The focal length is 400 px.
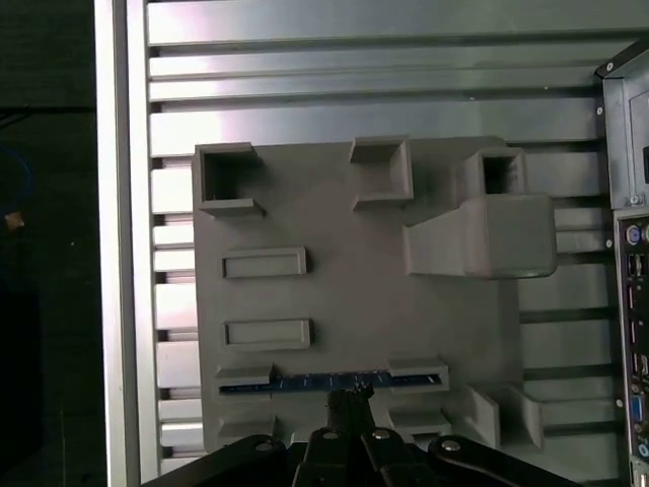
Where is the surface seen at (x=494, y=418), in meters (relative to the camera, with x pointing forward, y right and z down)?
(0.232, 0.099, 0.098)

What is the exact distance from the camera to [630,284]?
25.8cm

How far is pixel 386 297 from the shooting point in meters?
0.269

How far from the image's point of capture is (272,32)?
28.0 centimetres

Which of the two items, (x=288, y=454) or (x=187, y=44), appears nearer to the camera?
(x=288, y=454)

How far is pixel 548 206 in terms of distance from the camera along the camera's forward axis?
5.23 inches

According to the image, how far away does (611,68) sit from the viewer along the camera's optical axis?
26.6 centimetres

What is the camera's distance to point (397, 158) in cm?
24.7

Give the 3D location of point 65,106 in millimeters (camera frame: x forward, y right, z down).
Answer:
(1087, -705, -391)

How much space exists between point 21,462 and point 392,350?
1247 mm

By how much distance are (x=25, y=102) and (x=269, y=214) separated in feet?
3.918

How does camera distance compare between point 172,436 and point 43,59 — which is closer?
point 172,436

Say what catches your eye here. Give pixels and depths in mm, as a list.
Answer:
- ram stick (304,385): 248 mm
- grey holder block (344,264): 269 mm
- case wall (624,204): 270 mm

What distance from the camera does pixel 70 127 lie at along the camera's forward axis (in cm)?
108.2

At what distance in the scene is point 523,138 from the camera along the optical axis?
0.920 ft

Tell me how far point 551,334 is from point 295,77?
0.252 meters

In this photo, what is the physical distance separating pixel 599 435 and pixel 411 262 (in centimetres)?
18.0

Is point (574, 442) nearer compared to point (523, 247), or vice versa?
point (523, 247)
